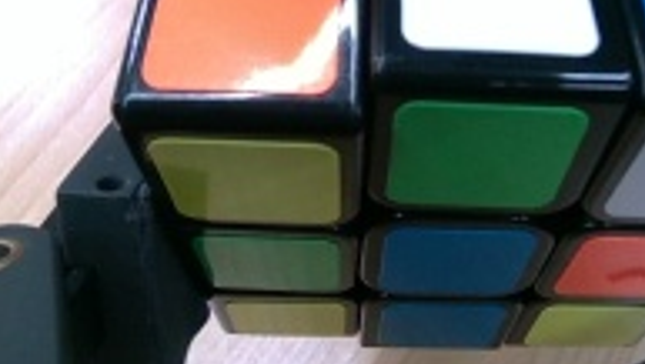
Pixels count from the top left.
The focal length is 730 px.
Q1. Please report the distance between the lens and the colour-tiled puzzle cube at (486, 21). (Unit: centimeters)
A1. about 4.9 cm

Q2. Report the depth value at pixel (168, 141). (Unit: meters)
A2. about 0.053 m

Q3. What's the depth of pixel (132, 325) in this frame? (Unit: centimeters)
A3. about 7.4 cm

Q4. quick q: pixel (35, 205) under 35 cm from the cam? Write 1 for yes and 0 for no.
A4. 1

